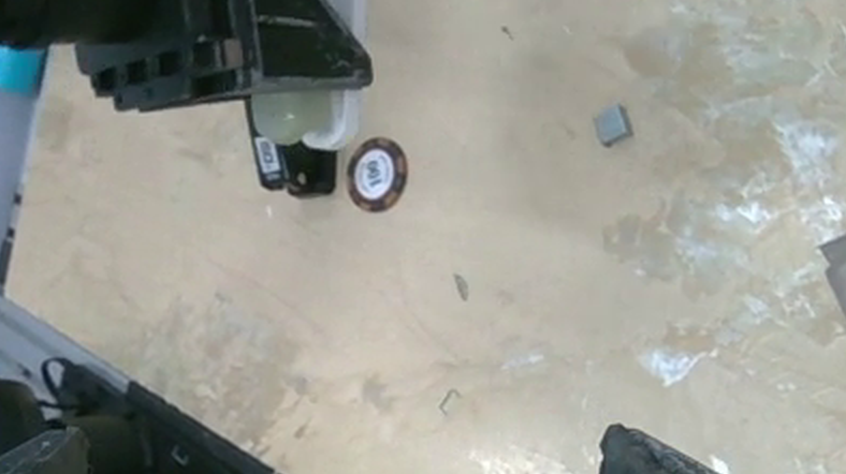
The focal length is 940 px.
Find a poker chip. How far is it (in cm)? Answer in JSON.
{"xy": [376, 164], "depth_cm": 49.9}
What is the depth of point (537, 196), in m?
0.44
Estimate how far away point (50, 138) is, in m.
0.73
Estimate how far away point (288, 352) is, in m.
0.55
